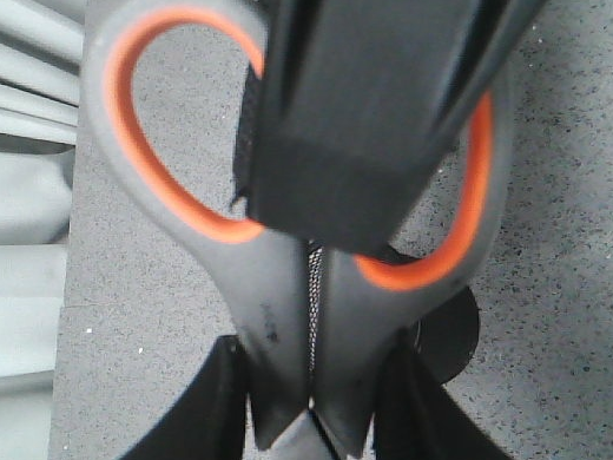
**Question:** Which is further off, the scissors seen at column 282, row 300 or the grey speckled tabletop seen at column 599, row 313?
**Answer:** grey speckled tabletop

**Question:** Looking at this photo, what's the depth of pixel column 51, row 56? Answer in centimetres.
**Answer:** 67

**Question:** Estimate the true distance between the black block seen at column 351, row 99 and the scissors seen at column 282, row 300. Answer in centimetres.
**Answer:** 4

**Question:** the depth at pixel column 274, row 288? Answer in centimetres.
**Answer:** 11

